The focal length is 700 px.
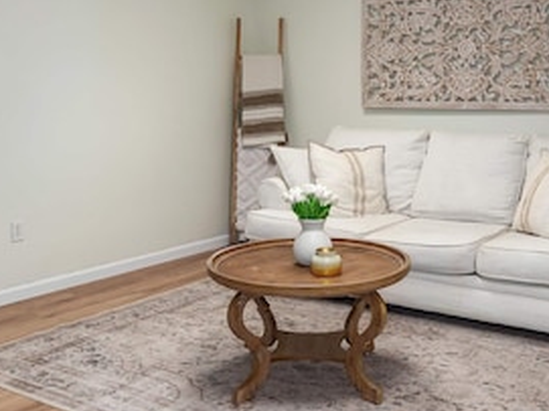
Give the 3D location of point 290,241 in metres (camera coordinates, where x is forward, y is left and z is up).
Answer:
(3.38, -0.08, -0.16)

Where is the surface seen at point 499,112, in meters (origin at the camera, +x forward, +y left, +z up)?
(4.39, -1.46, 0.60)

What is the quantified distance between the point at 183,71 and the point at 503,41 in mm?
2235

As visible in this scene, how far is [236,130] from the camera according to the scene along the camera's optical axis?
536cm

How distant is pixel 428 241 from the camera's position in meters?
3.53

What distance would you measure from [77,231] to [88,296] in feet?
1.48

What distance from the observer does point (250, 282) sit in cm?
269

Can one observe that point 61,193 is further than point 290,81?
No

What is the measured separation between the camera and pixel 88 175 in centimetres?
449

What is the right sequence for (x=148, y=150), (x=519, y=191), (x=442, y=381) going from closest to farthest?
(x=442, y=381)
(x=519, y=191)
(x=148, y=150)

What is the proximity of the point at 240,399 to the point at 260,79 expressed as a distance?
3056mm

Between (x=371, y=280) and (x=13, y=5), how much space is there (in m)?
2.62

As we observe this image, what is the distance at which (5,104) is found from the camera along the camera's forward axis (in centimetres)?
400

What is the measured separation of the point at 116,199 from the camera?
4.69 metres

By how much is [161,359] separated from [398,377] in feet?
3.40

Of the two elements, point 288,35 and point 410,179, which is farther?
point 288,35

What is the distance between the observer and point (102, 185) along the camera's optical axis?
4589 millimetres

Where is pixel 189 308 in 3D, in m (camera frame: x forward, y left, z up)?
(3.94, 0.44, -0.54)

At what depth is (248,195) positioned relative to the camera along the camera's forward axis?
537 centimetres

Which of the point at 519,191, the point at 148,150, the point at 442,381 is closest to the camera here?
the point at 442,381

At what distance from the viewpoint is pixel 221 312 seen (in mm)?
3851

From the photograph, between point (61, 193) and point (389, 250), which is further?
point (61, 193)

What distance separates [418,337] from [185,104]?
2.53 metres
